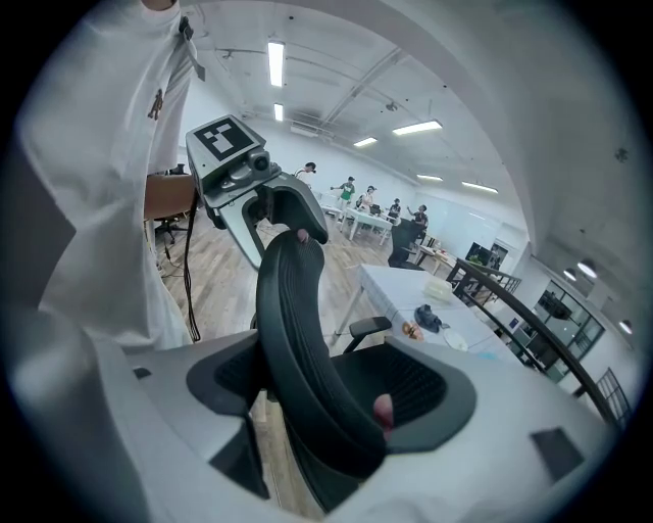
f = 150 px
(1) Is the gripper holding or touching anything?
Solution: No object can be clearly seen held in the gripper.
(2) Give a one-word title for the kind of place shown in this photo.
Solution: Workspace
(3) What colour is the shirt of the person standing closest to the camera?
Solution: White
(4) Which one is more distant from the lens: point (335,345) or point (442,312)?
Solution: point (335,345)
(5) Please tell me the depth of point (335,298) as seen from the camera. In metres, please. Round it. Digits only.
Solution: 1.8
